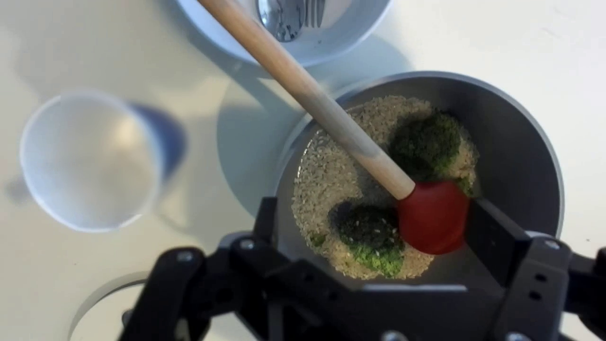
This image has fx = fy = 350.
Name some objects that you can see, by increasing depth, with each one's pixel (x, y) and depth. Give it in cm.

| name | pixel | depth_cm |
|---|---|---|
| white cup | [94, 161] | 22.4 |
| red spatula | [432, 216] | 26.7 |
| gray cooking pot | [518, 170] | 27.0 |
| white bowl | [346, 23] | 29.1 |
| green broccoli | [369, 232] | 30.0 |
| green broccoli | [424, 149] | 30.0 |
| green broccoli | [464, 183] | 32.4 |
| green broccoli | [317, 239] | 32.6 |
| white round lid | [103, 321] | 34.1 |

